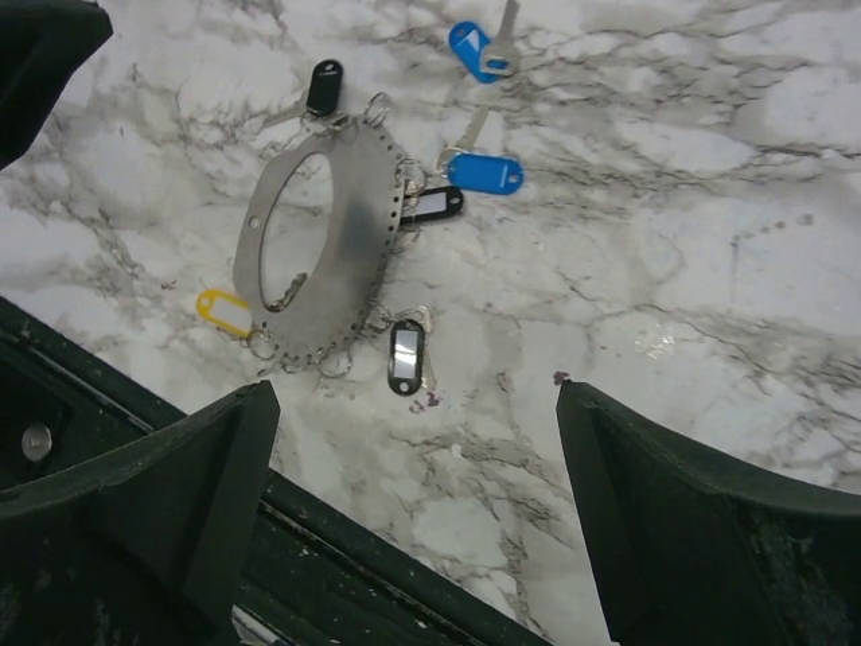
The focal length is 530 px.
Operator: Suppose a straight sweep across the picture passes the yellow tag at x=222, y=308 and then the silver key at x=498, y=53. Does it end on the left or right side?
Robot: right
Operator: In a frame centered on the yellow tag at x=222, y=308 with image x pointing right, is the x coordinate of the black key tag at x=408, y=335 negative or positive?
Robot: positive
Operator: Sweeping a ruler's edge bottom-to-top across the picture, which object does it meet first, the blue key at x=482, y=174 or the silver key at x=498, y=53?
Robot: the blue key
Operator: If paint floods the photo upward from the bottom, does the silver key at x=498, y=53 stay clear of it longer than the yellow tag at x=222, y=308?
Robot: yes
